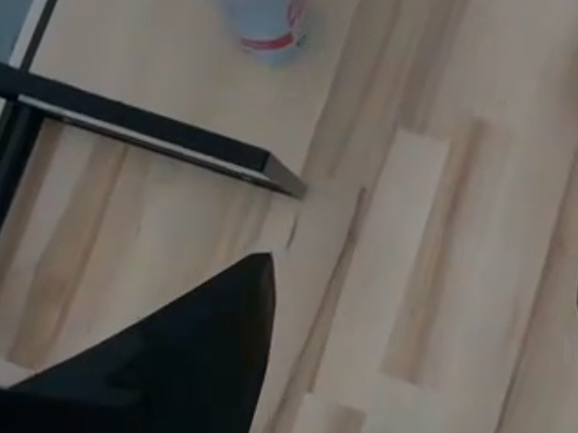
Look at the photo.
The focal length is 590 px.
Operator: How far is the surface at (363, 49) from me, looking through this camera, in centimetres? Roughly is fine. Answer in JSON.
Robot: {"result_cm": 44}
